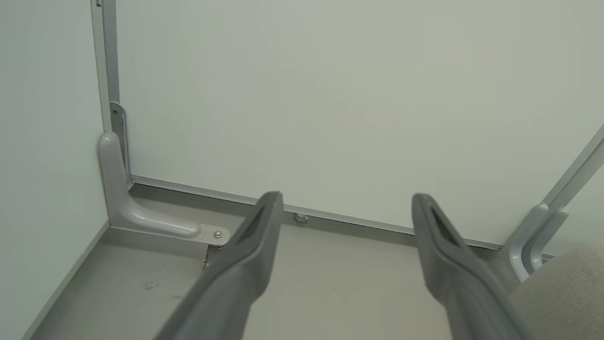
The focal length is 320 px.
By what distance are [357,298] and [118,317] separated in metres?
0.453

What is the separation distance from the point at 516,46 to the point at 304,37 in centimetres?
38.2

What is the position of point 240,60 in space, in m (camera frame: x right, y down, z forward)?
(-0.106, -0.191, 0.581)

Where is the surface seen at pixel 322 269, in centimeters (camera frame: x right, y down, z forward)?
(4.8, 22.9, 72.7)

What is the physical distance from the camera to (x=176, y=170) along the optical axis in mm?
712

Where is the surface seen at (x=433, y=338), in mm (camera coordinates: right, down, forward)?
(280, 359, 635)

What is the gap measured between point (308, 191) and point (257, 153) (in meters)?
0.144

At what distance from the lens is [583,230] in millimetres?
787

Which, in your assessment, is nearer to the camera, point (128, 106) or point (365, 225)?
point (128, 106)

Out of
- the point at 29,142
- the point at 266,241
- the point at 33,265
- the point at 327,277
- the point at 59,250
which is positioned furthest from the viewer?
the point at 327,277

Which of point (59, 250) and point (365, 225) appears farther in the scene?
point (365, 225)

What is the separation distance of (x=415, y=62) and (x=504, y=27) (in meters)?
0.162

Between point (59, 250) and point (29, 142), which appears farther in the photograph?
point (59, 250)

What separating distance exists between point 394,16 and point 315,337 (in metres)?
0.592

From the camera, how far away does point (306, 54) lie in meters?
0.570

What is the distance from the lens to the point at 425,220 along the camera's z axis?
0.287 ft

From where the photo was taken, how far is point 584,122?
24.44 inches

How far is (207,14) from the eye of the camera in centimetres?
54.3

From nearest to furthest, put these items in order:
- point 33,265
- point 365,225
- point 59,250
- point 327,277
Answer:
point 33,265 < point 59,250 < point 327,277 < point 365,225

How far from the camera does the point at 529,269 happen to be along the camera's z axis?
2.599ft

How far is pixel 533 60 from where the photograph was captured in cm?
55.9

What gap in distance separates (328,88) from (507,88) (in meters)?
0.351

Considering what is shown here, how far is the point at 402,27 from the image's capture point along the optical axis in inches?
21.23
